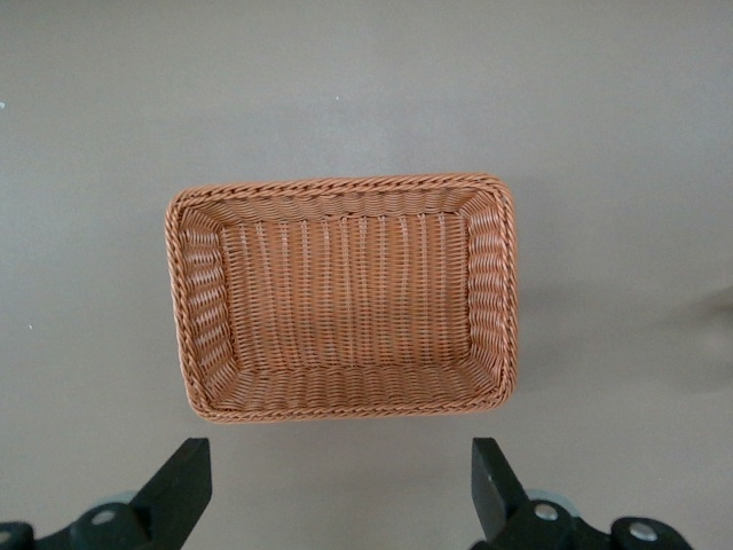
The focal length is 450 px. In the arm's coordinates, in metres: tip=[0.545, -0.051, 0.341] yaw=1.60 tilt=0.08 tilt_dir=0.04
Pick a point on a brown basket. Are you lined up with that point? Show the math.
Brown basket: at (345, 297)
Where the gripper would land: (360, 285)
Error right in the image ≈ -0.018 m
Error up in the image ≈ -0.013 m
Image right, in the arm's axes = (cos(yaw), sin(yaw)) = (cos(1.60), sin(1.60)) = (-0.029, 1.000)
Image up, in the arm's axes = (-sin(yaw), cos(yaw)) = (-1.000, -0.029)
Move = error right × image right + error up × image up = -0.018 × (-0.029, 1.000) + (-0.013) × (-1.000, -0.029) = (0.014, -0.018) m
New position = tip + move = (0.545, -0.051) + (0.014, -0.018) = (0.559, -0.069) m
Length of the move = √(0.014² + (-0.018)²) = 0.023 m
Lined up (within 0.02 m)? 0.023 ≥ 0.02, so no
